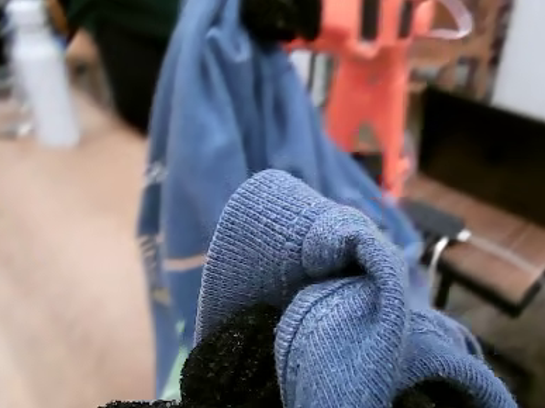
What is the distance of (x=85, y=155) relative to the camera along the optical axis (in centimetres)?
84.1

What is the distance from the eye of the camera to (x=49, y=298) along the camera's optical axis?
0.584m

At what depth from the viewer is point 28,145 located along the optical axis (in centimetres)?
86.9

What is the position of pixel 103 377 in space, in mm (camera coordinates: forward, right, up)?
(499, -155, -161)

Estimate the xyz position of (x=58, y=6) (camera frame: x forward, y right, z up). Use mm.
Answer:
(1027, -423, 397)

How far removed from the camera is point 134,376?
1.634 ft

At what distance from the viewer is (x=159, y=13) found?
0.922 m

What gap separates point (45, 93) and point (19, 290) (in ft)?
1.187

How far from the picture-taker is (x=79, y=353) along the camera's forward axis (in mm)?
522

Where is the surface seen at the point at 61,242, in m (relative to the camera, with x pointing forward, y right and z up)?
(0.661, -0.259, -0.046)

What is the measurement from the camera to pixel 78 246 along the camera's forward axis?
0.655m

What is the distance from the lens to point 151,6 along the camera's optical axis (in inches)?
36.16

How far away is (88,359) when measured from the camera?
51.7 cm
